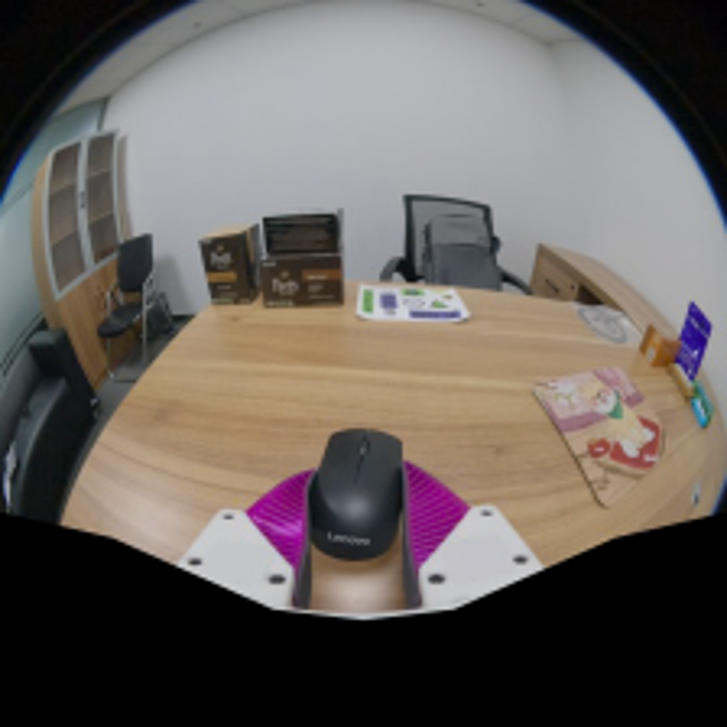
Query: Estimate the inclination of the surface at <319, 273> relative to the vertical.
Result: 5 deg
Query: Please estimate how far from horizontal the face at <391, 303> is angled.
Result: 0 deg
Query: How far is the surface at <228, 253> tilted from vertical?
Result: 1 deg
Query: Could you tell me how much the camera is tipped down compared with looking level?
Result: 39 deg
